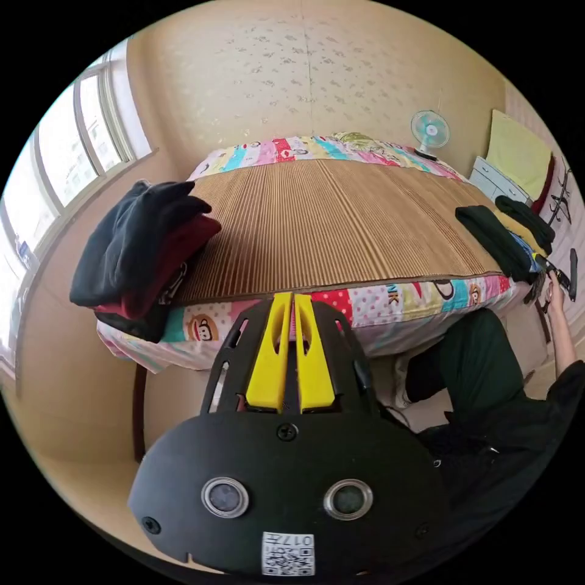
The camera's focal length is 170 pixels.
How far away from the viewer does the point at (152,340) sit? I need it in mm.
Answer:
About 299 millimetres from the camera.
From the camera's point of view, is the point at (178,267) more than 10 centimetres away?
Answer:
Yep
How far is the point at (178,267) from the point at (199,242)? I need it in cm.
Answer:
Roughly 8.3 centimetres.
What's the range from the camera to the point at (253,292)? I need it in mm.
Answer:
Estimated at 340 millimetres.
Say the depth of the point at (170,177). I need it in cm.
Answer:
It's roughly 118.8 centimetres from the lens.
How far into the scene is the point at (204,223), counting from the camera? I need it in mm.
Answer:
It's about 374 millimetres away.
